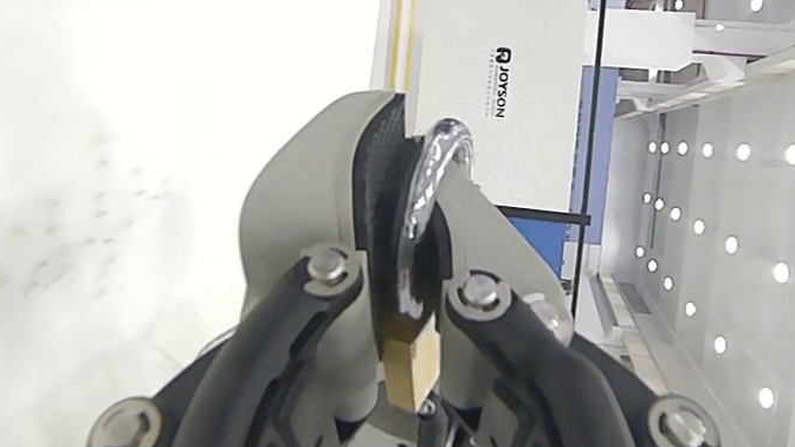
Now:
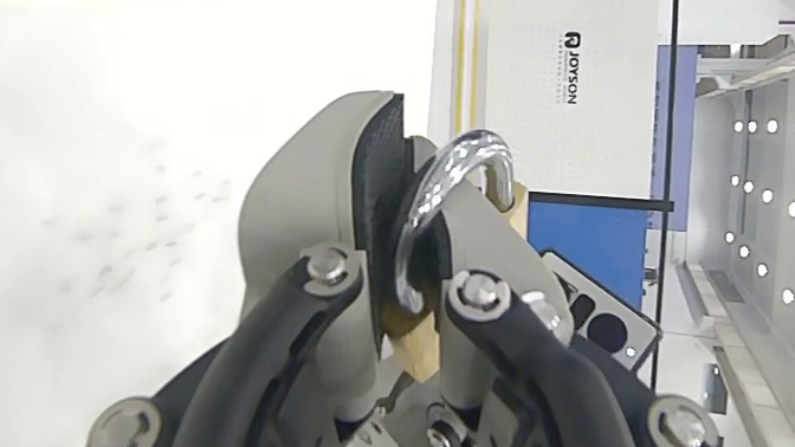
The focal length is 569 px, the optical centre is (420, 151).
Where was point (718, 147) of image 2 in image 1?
[633, 165]
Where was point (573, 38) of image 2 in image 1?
[503, 53]
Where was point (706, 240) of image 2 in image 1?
[618, 254]
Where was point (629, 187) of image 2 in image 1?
[550, 200]
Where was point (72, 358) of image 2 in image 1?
[4, 352]
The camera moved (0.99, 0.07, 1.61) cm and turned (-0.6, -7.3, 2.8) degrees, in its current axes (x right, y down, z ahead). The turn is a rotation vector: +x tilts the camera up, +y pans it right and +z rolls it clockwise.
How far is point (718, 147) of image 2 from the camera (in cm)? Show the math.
In image 1: (633, 165)
Lens distortion: small
With the camera's turn undone = (633, 165) rotated by (0.6, 7.3, -2.8) degrees = (721, 147)
Parallax in x = 721 - 718 = 3 px, too small to triangulate
Estimated depth ≈ 729.3 cm
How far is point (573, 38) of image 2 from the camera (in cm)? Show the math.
In image 1: (503, 53)
Lens distortion: small
With the camera's turn undone = (503, 53) rotated by (0.6, 7.3, -2.8) degrees = (574, 38)
Parallax in x = 574 - 573 = 1 px, too small to triangulate
Estimated depth ≈ 306.9 cm
